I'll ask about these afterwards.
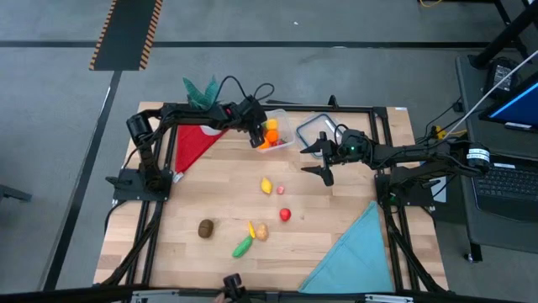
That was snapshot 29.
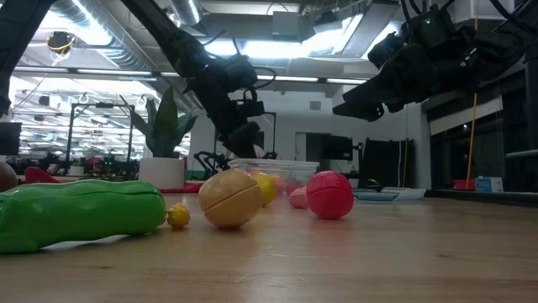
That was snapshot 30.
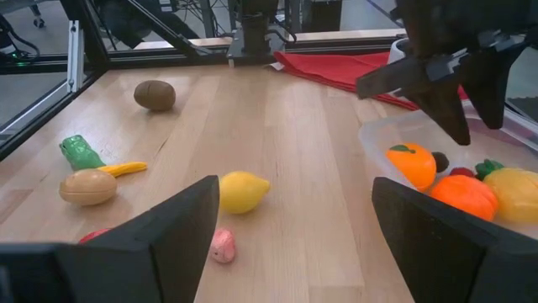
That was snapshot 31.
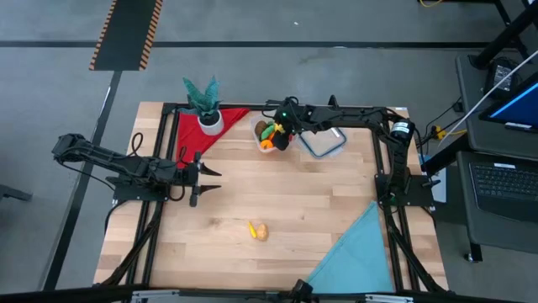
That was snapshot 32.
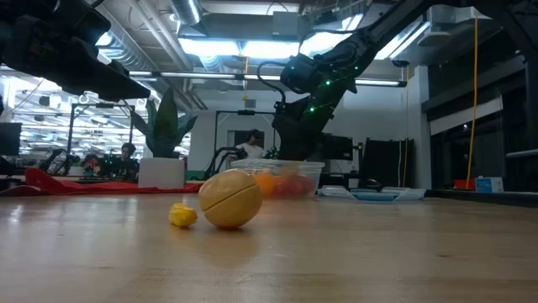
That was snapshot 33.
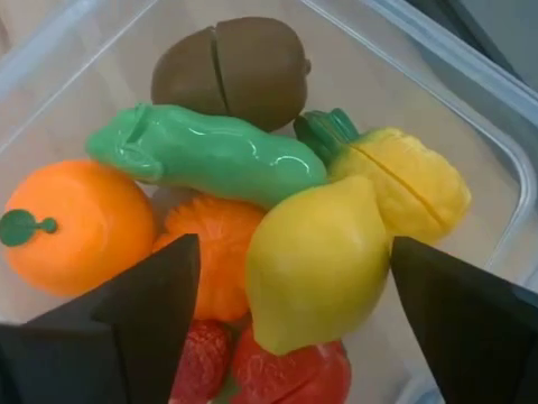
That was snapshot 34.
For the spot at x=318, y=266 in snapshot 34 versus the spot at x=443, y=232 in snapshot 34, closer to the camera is the spot at x=318, y=266 in snapshot 34.
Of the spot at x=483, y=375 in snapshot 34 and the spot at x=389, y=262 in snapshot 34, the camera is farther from the spot at x=389, y=262 in snapshot 34.
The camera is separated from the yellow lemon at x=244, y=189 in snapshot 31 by 271 millimeters.
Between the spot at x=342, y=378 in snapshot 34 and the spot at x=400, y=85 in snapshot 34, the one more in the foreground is the spot at x=342, y=378 in snapshot 34.
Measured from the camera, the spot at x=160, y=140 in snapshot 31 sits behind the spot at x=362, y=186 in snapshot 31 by 94 millimeters.
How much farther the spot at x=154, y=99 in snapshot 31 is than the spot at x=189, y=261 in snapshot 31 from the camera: 366 millimeters.
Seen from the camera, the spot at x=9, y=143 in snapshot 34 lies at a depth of 174 millimeters.
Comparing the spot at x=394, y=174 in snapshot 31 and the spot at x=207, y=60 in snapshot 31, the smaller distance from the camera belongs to the spot at x=394, y=174 in snapshot 31.
